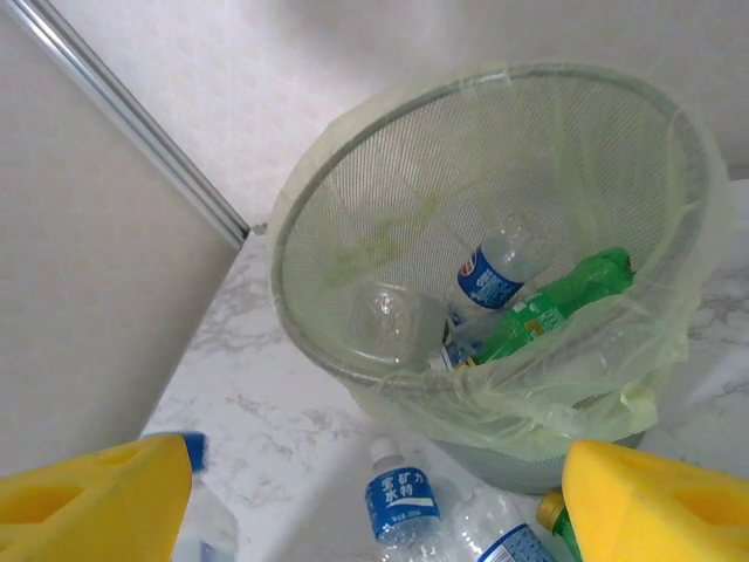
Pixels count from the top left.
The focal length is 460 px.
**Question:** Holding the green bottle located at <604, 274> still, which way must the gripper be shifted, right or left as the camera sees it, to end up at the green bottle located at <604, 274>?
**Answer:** right

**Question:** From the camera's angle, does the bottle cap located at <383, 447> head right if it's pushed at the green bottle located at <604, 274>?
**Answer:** yes

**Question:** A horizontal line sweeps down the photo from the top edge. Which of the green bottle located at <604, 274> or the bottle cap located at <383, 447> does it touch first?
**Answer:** the green bottle

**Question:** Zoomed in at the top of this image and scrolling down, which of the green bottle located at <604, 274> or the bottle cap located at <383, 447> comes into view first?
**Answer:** the green bottle

